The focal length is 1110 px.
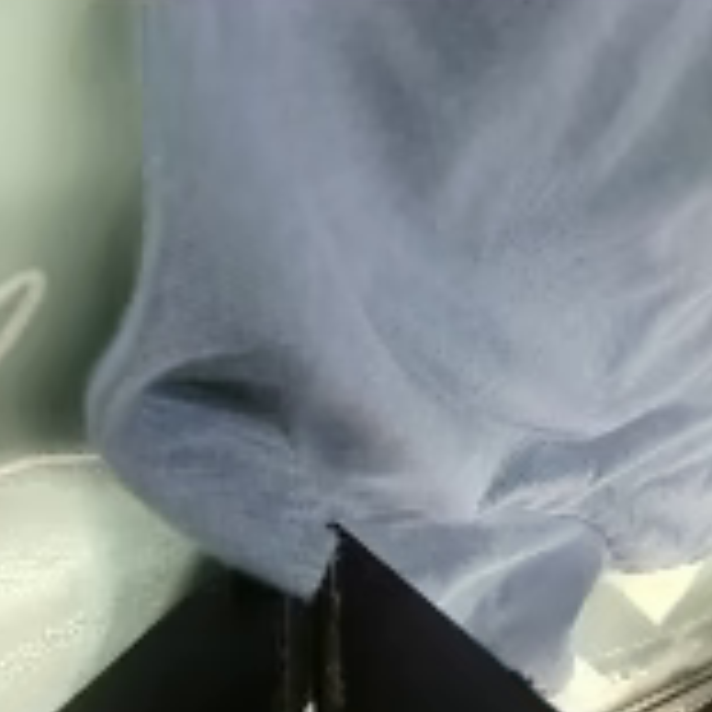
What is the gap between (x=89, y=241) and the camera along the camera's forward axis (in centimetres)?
12.8

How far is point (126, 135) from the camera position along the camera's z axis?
0.122 metres

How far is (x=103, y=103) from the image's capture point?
0.385 ft

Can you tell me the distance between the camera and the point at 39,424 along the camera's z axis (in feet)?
0.462

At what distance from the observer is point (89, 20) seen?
11.1cm

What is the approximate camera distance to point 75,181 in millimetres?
121

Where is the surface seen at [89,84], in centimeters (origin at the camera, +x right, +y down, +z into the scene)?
(-2.8, -2.8, 11.5)

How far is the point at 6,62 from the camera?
108 mm

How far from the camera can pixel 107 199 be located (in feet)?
0.412

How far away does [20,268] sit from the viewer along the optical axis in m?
0.124
